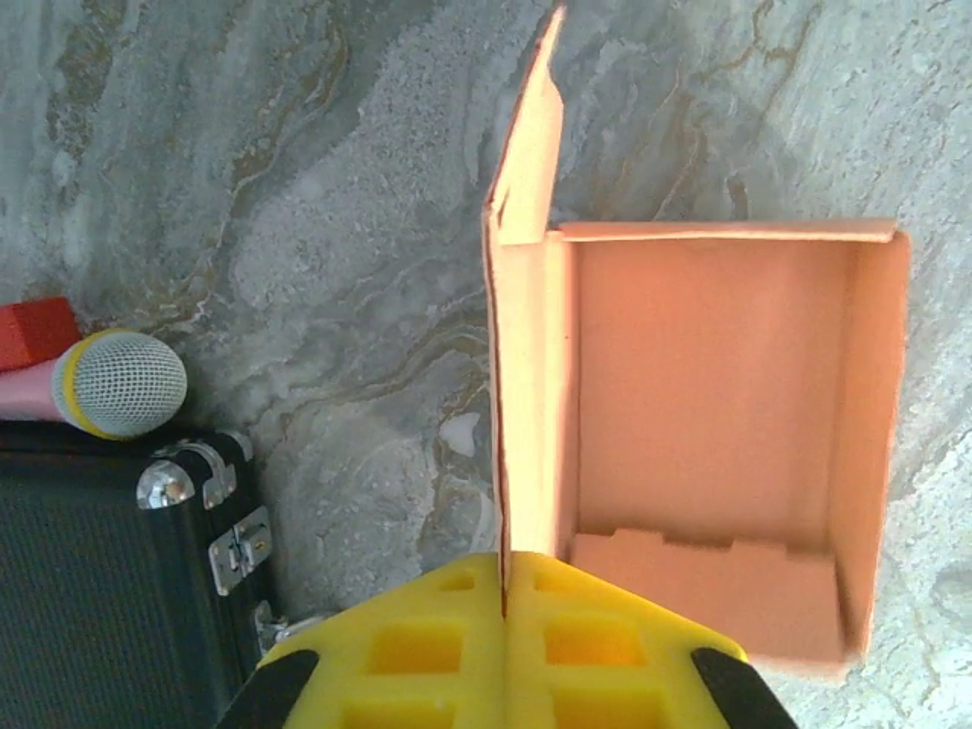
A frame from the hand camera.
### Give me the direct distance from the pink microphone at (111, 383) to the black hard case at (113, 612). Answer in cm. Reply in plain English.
Measured point to point, the pink microphone at (111, 383) and the black hard case at (113, 612) are 10.4 centimetres apart.

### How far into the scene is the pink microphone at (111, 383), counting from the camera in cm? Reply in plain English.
Seen from the camera, the pink microphone at (111, 383) lies at a depth of 25.8 centimetres.

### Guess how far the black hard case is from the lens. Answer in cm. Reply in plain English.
In camera coordinates, the black hard case has a depth of 26.5 centimetres.

